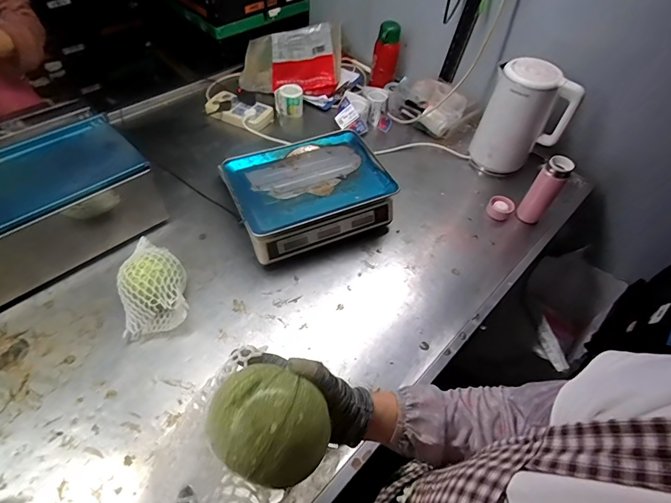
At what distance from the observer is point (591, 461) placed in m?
0.233

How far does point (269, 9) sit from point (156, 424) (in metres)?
1.305

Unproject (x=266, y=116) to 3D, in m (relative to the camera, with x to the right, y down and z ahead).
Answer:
(-0.199, -0.390, 1.100)

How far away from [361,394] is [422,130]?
90.2cm

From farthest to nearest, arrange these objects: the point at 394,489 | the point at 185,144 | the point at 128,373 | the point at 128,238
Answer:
the point at 185,144
the point at 128,238
the point at 128,373
the point at 394,489

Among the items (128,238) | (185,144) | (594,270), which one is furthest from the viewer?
(594,270)

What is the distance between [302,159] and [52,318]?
1.893 feet

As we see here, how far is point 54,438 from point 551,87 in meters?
1.123

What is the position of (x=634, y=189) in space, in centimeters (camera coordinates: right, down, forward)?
(78.0, -16.1, 99.3)

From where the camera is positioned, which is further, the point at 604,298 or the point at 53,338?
the point at 604,298

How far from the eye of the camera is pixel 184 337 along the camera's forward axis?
0.699 m

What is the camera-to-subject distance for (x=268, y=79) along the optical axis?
4.001 feet

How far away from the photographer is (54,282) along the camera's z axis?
2.458 ft

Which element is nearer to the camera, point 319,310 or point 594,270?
point 319,310

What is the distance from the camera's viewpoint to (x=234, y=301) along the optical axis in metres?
0.747

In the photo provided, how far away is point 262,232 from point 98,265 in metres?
0.346

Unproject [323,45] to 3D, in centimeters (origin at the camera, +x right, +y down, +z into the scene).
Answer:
(-3.8, -67.3, 124.8)

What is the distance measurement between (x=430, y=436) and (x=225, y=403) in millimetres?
214

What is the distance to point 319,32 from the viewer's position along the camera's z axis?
4.143ft

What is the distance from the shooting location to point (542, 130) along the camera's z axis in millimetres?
906

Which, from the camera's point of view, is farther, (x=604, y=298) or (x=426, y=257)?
(x=604, y=298)

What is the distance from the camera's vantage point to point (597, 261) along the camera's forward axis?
1.122 m

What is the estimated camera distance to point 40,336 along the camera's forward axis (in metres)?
0.678
